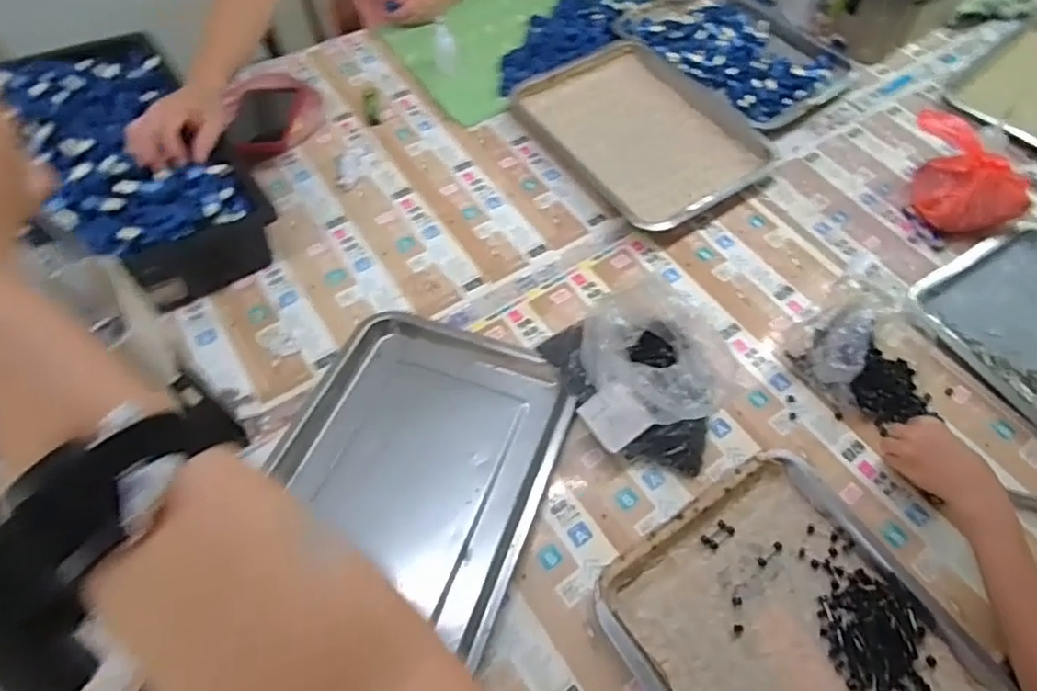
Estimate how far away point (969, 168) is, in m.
0.808
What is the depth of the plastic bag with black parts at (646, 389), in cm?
67.4
